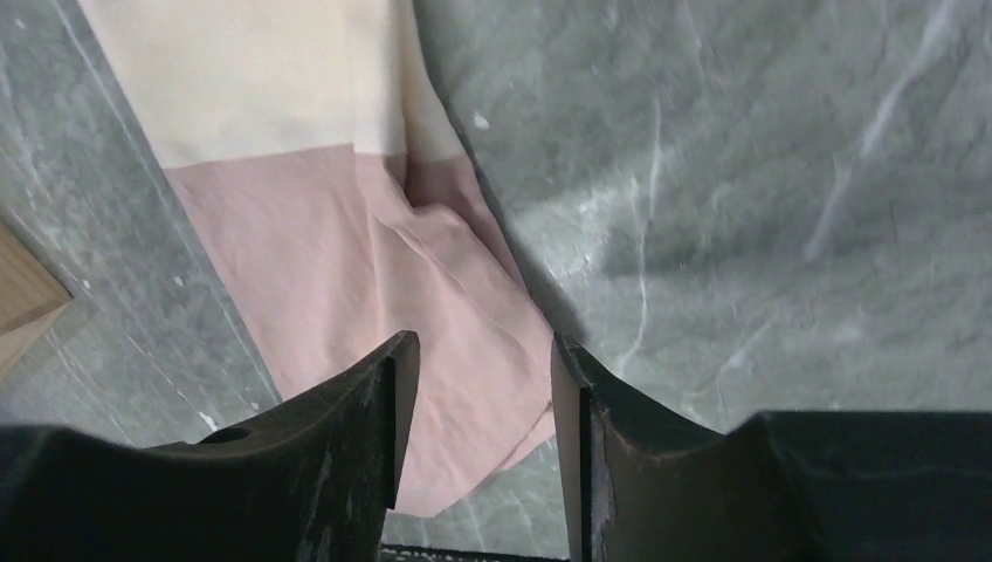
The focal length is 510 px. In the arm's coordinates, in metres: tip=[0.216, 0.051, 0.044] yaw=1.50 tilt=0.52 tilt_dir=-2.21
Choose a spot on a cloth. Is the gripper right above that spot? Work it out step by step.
Cloth: at (280, 94)
Where the gripper would land: (533, 280)
Error right in the image ≈ -0.099 m
Error up in the image ≈ 0.052 m
Image right, in the arm's axes = (cos(yaw), sin(yaw)) = (cos(1.50), sin(1.50)) = (0.071, 0.997)
Image up, in the arm's axes = (-sin(yaw), cos(yaw)) = (-0.997, 0.071)
Move = error right · image right + error up · image up = -0.099 · (0.071, 0.997) + 0.052 · (-0.997, 0.071) = (-0.059, -0.095) m
New position = tip + move = (0.216, 0.051) + (-0.059, -0.095) = (0.157, -0.044) m
Length of the move = √((-0.059)² + (-0.095)²) = 0.112 m
Lined up (within 0.02 m)? 0.112 ≥ 0.02, so no
